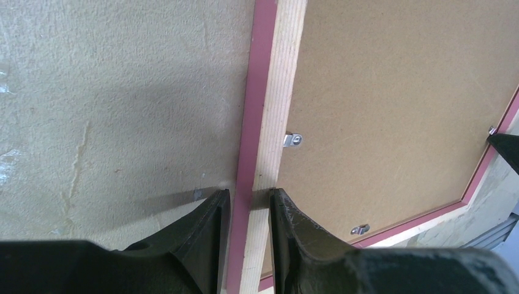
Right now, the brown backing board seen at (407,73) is 14.2 cm from the gripper tips.
